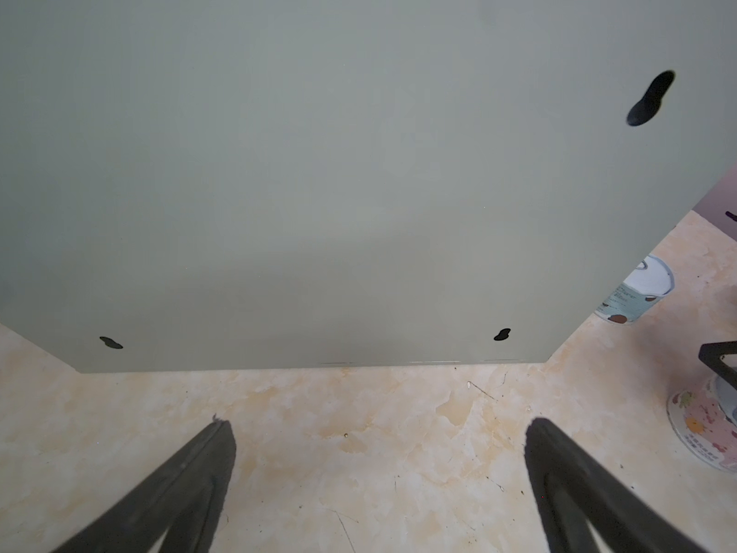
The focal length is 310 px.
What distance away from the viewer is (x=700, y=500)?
0.287 meters

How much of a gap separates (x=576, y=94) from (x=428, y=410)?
0.289 metres

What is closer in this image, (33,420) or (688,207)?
(688,207)

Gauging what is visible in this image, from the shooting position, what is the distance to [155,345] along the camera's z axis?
12.13 inches

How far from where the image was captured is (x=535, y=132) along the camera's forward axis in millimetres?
152

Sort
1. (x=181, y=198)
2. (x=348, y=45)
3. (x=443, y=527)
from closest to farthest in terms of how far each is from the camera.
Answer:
(x=348, y=45), (x=181, y=198), (x=443, y=527)

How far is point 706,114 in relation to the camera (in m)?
0.146

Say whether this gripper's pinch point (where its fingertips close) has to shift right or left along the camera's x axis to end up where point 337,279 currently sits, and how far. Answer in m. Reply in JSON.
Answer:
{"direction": "left", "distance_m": 0.025}

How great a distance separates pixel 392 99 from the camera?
139 mm

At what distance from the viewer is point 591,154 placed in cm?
16.1

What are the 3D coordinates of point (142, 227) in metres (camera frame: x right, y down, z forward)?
(-0.141, -0.029, 0.195)

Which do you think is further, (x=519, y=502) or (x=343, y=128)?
(x=519, y=502)

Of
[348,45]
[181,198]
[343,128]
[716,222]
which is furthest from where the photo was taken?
[716,222]

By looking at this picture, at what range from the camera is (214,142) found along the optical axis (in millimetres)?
154

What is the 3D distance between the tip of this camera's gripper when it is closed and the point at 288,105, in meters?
0.134

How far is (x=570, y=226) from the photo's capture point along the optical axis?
201 millimetres

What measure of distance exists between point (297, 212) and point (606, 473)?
0.562ft

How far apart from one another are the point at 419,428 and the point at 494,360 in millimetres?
112

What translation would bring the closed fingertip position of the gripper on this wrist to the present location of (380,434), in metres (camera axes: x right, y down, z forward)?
(0.011, 0.102, 0.223)

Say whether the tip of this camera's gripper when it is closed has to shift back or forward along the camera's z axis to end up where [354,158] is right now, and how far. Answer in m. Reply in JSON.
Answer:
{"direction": "forward", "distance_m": 0.065}

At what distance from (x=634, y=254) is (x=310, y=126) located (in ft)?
0.799

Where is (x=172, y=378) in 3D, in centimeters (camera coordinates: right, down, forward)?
(-21.6, 10.5, 35.3)

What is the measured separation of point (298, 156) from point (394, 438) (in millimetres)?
270

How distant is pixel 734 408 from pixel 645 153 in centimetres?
26.7

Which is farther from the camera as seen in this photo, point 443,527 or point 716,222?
point 716,222

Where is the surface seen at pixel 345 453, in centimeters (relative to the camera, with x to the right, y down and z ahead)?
(-2.2, 16.1, 31.0)

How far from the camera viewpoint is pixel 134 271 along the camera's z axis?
0.738ft
